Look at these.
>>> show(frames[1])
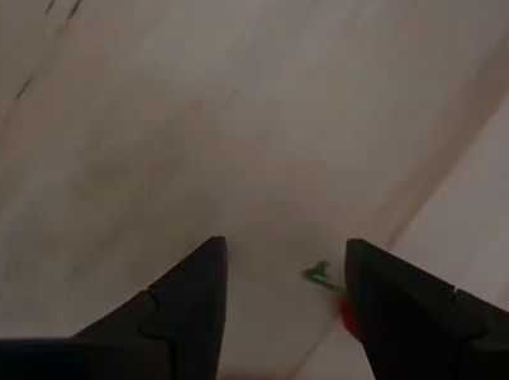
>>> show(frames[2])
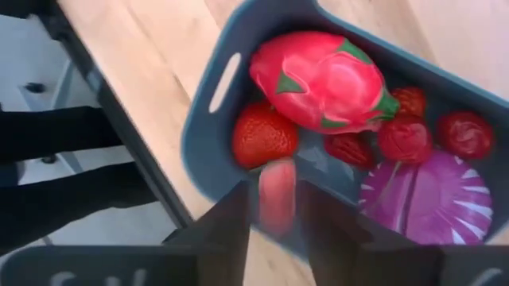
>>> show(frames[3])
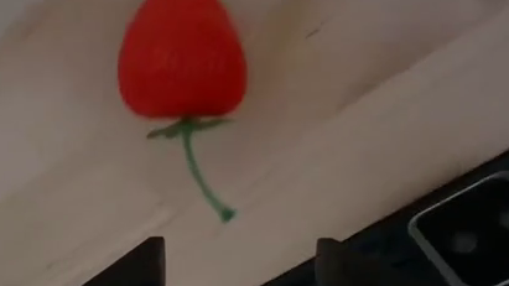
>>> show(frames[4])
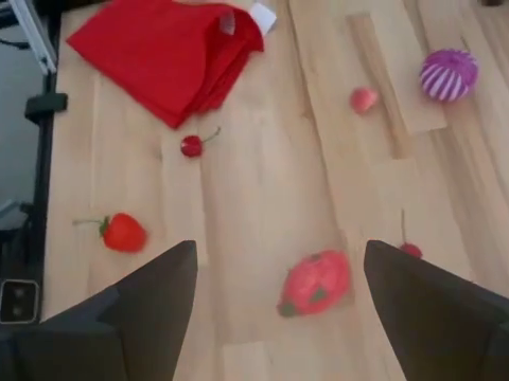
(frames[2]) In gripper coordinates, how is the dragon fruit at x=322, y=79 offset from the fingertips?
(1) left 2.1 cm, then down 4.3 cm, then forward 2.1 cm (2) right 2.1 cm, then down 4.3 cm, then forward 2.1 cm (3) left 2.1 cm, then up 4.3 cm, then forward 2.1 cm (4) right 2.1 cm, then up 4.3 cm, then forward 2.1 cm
(4)
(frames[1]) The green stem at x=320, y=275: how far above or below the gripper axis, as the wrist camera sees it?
down 1.1 cm
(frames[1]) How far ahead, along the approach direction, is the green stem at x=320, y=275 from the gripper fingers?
1.0 cm
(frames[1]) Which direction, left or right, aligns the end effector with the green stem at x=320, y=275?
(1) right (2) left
(1)
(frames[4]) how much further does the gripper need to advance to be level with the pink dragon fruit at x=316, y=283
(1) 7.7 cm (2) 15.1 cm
(2)
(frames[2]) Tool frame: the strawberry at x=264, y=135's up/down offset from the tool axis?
up 1.1 cm
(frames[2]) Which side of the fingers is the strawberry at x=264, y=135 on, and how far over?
left 0.4 cm
